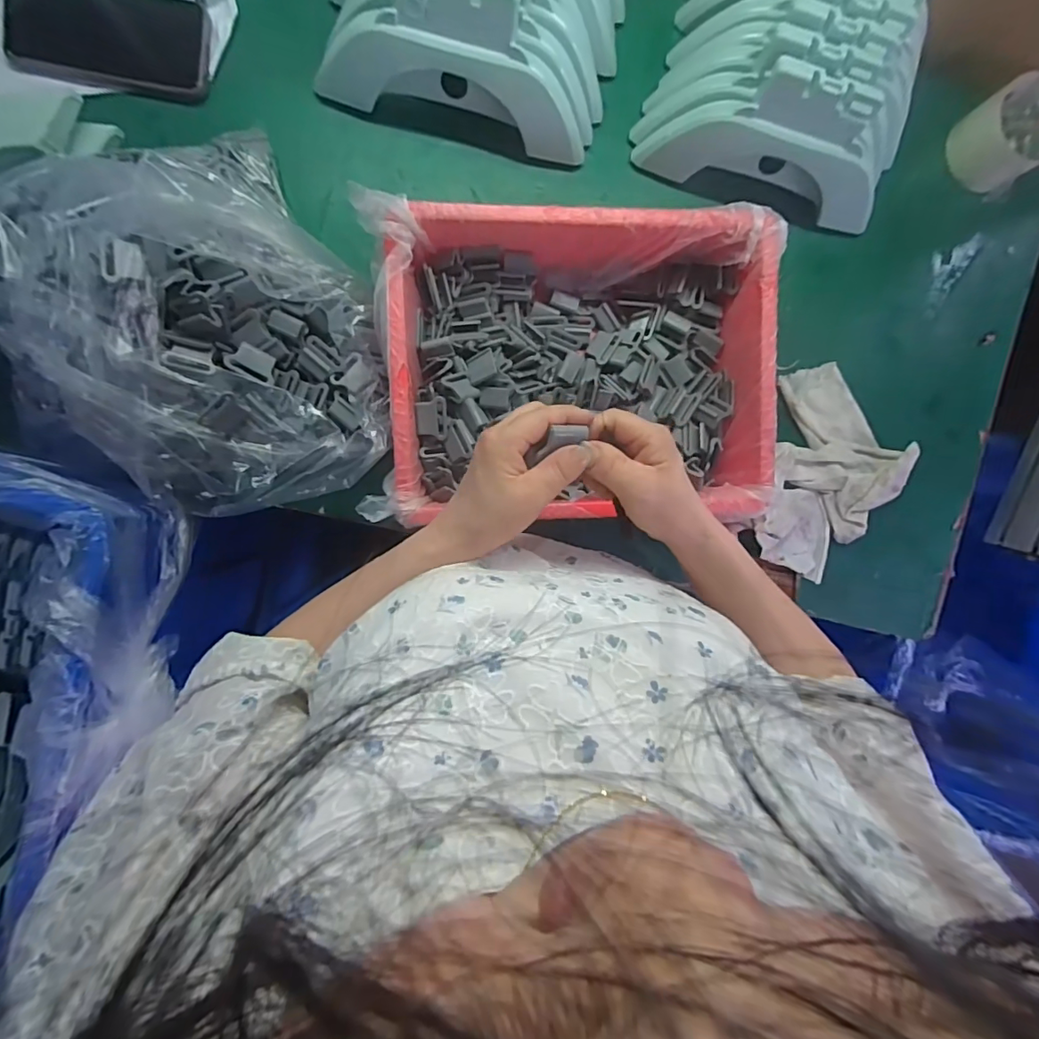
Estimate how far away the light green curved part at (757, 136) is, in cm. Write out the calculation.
Edges: (634, 147), (869, 219)
Real span ≈ 23.1 cm
Span in the image = √((869 - 634)² + (219 - 147)²) = 246 px
Focal length ≈ 500 px
Distance = focal length × real span / span in the image = 500 × 23.1 / 246 = 47.0 cm
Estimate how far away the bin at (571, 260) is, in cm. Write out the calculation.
Edges: (385, 364), (776, 364)
Real span ≈ 37.1 cm
Span in the image = 776 - 385 = 391 px
Distance = focal length × real span / span in the image = 500 × 37.1 / 391 = 47.4 cm
